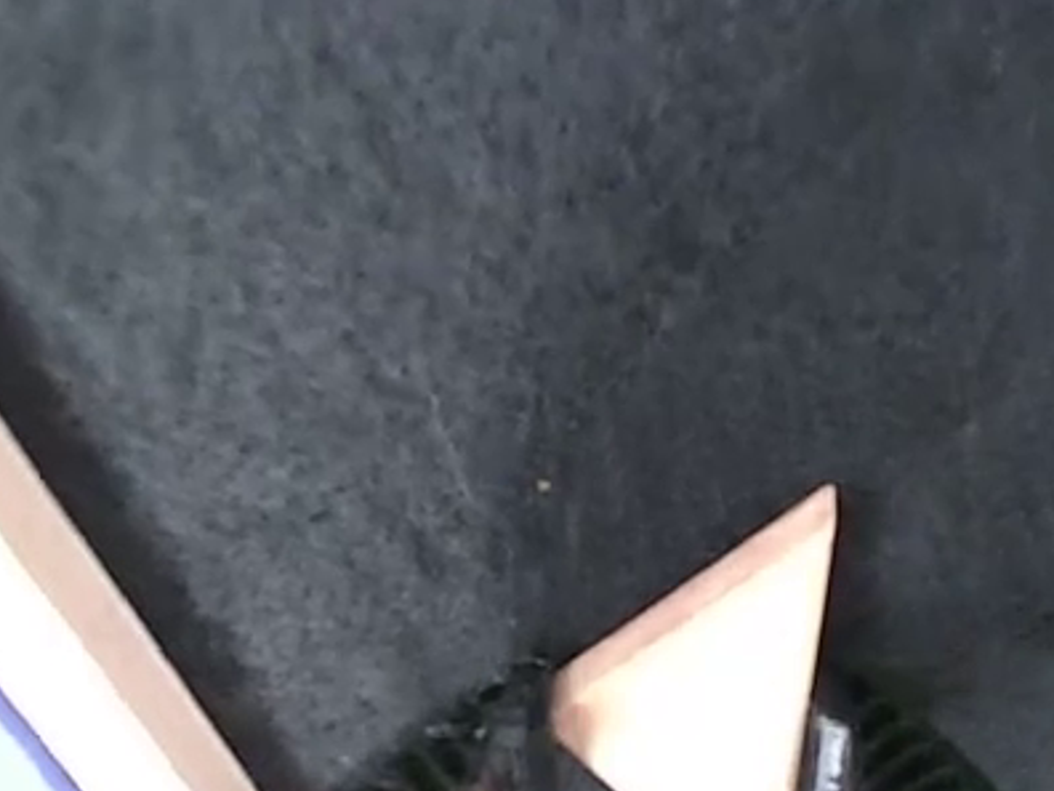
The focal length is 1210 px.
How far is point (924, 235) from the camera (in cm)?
9.4
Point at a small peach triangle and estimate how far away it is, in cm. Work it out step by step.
Pixel: (706, 669)
Edge pixels: (563, 669), (811, 707)
Size in the image = √((811 - 563)² + (707 - 669)²) = 251 px
Physical size ≈ 2.4 cm
Depth = focal length · physical size / size in the image = 1210 · 2.4 / 251 = 11.6 cm
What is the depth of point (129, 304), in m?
0.097
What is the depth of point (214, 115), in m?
0.089
